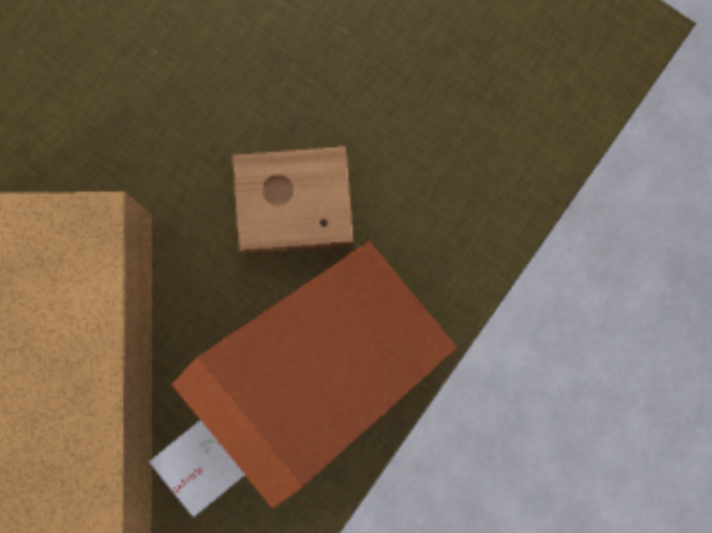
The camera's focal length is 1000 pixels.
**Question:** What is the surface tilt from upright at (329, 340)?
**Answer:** ~49°

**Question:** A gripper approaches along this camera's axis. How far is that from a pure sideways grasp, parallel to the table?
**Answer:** ~84°

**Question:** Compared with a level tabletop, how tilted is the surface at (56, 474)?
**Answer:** ~0°

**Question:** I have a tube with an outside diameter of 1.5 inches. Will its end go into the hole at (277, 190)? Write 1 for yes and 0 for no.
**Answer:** 0

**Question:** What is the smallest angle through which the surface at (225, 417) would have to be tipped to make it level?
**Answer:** ~48°

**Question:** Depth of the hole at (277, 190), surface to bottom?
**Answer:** ~0.3 inches

